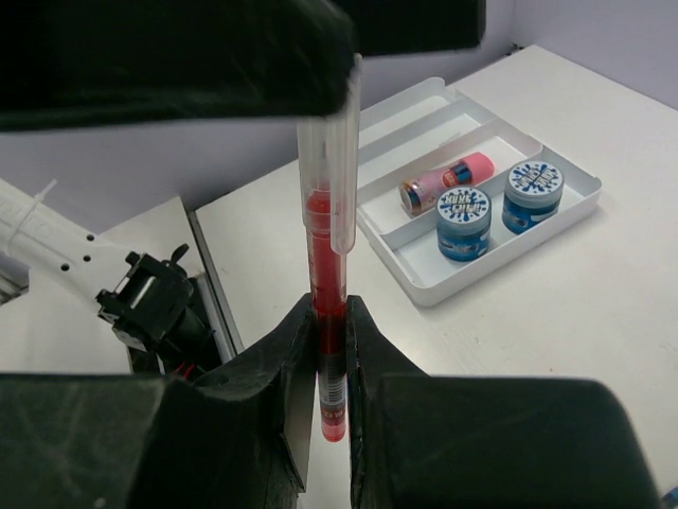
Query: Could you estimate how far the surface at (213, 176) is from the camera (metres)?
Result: 0.719 metres.
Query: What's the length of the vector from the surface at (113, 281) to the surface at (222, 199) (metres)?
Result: 0.313 metres.
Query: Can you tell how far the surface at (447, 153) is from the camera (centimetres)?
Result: 62.4 centimetres.
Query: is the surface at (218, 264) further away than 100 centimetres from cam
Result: No.
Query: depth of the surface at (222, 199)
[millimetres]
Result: 695 millimetres.
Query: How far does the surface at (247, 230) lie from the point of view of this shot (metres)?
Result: 0.636 metres.
